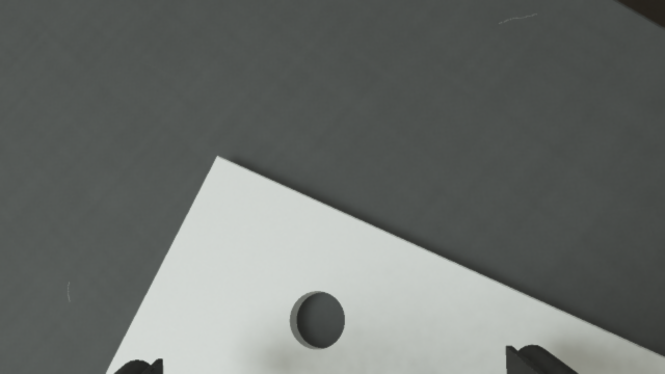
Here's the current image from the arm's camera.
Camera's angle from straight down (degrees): 18
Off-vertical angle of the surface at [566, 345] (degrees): 90
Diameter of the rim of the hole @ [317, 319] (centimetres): 1.8
